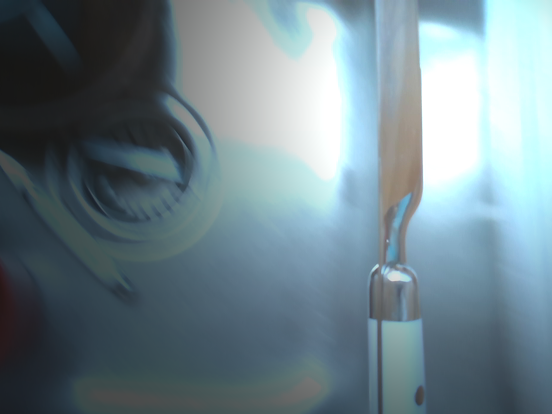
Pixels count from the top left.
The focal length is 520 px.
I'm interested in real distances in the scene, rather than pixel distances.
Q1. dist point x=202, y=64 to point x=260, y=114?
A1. around 0.056 m

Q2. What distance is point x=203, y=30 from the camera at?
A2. around 0.379 m

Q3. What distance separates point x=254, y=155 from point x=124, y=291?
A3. around 0.127 m

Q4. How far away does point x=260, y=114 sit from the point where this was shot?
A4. around 0.373 m

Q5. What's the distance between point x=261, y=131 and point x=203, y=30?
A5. around 0.085 m

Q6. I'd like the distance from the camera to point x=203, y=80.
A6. around 0.375 m

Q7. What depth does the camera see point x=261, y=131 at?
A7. around 0.371 m

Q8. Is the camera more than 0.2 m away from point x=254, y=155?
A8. yes

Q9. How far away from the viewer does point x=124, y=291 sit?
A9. around 0.353 m

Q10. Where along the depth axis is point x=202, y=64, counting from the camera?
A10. around 0.376 m

